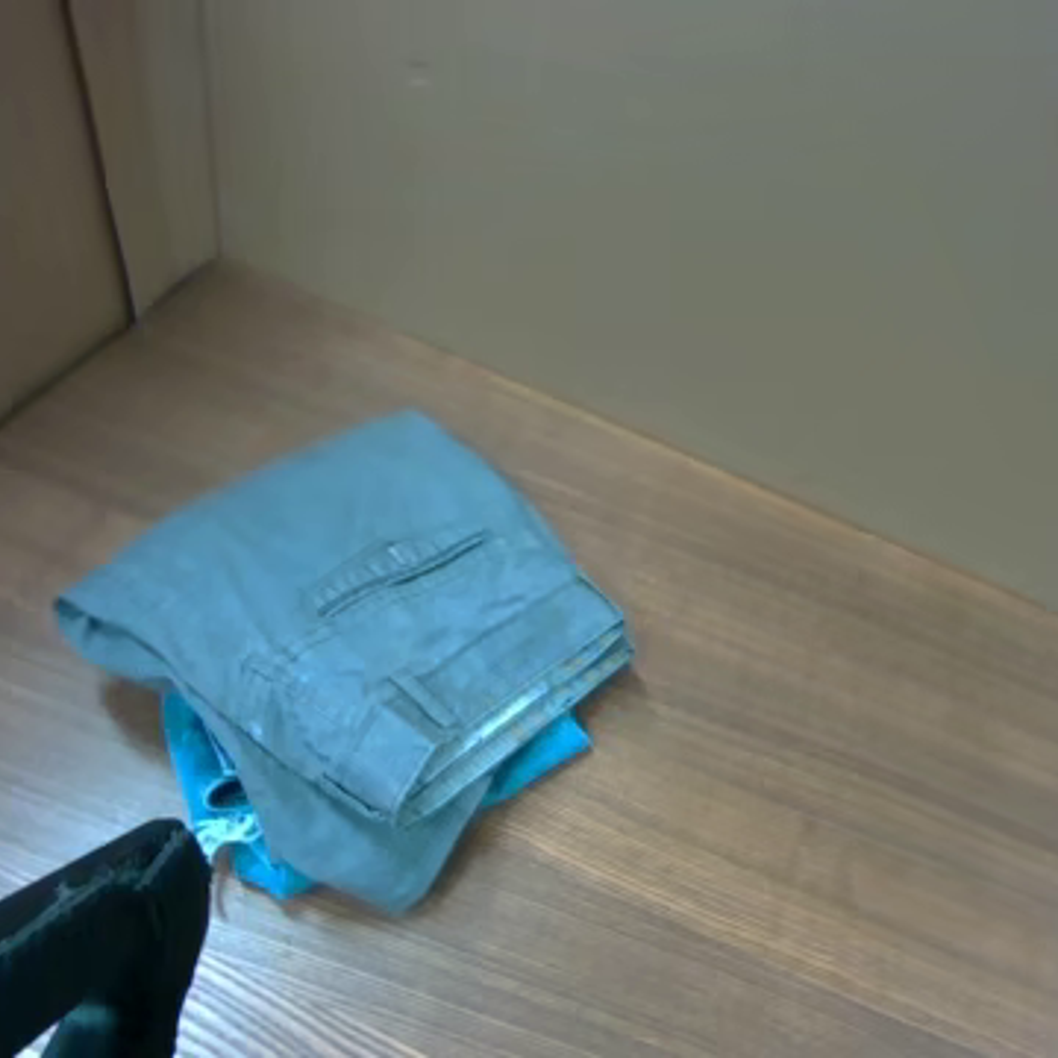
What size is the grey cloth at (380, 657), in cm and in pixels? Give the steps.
Real span ≈ 23.4 cm
Edge pixels: (221, 490), (489, 771)
Span in pixels = sqrt((489 - 221)^2 + (771 - 490)^2) = 388 px
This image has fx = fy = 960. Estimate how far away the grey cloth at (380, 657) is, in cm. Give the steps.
Distance = focal length * real span / span in pixels = 960 * 23.4 / 388 = 57.9 cm
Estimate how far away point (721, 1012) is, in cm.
54.8
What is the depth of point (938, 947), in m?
0.606
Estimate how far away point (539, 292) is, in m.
0.755
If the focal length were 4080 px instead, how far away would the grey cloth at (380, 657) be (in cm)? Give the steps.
Distance = focal length * real span / span in pixels = 4080 * 23.4 / 388 = 246.1 cm
